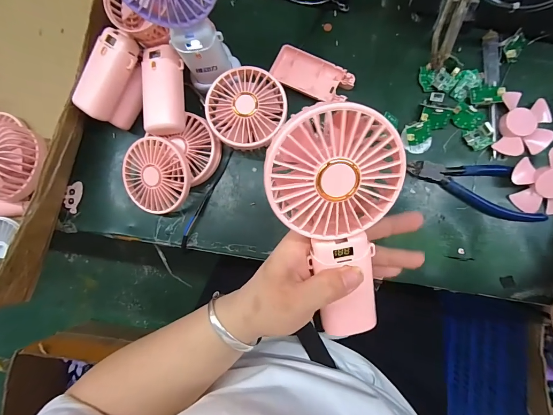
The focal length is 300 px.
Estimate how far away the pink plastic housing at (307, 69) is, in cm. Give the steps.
Edge pixels: (276, 56), (352, 88)
True size: about 9.8 cm
Size in the image = sqrt((352 - 276)^2 + (88 - 56)^2) = 82 px
Depth = focal length * true size / size in the image = 300 * 9.8 / 82 = 35.9 cm
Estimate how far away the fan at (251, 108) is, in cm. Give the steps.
Edge pixels: (245, 66), (245, 149)
True size: about 9.4 cm
Size in the image = 149 - 66 = 83 px
Depth = focal length * true size / size in the image = 300 * 9.4 / 83 = 34.0 cm
